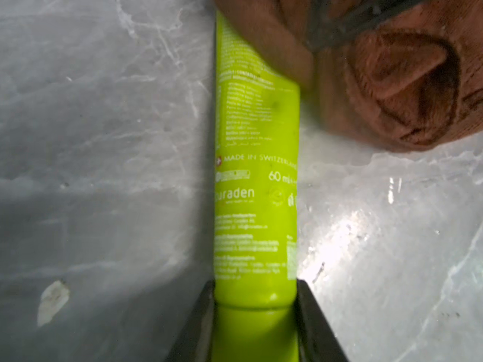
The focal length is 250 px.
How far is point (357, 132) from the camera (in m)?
0.112
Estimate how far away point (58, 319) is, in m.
0.087
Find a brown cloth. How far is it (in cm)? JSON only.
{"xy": [432, 78], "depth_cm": 12.2}
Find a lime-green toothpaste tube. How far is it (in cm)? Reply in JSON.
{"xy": [258, 96], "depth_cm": 9.8}
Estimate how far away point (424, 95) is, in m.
0.123
